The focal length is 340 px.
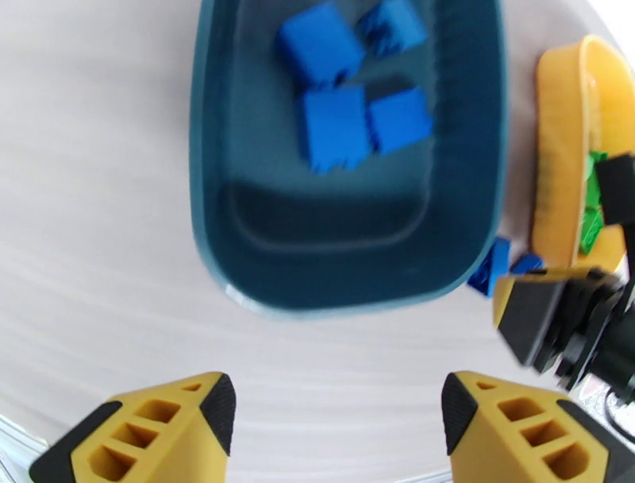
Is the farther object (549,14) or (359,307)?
(549,14)

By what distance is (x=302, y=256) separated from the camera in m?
0.206

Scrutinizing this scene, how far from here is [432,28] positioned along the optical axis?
0.194 metres

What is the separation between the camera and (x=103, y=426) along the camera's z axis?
0.050 m

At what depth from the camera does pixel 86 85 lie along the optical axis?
0.476 feet

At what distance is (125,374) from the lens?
20.0cm

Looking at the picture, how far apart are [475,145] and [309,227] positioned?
117mm

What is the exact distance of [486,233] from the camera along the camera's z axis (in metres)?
0.180

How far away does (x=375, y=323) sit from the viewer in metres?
0.250

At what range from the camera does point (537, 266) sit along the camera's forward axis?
267 millimetres

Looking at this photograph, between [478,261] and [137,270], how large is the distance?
0.688 ft

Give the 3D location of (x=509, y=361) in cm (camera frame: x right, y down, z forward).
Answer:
(21.8, 14.7, 33.1)

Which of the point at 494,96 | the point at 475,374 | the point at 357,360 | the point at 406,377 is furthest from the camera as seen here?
the point at 406,377

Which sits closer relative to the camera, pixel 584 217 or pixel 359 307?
pixel 359 307

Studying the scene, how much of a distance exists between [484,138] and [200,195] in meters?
0.159

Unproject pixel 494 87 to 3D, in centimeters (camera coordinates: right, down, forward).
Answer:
(9.8, -8.8, 16.2)

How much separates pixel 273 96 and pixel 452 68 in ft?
0.396

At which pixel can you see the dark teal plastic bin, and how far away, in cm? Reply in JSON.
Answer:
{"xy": [348, 298], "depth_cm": 16.7}
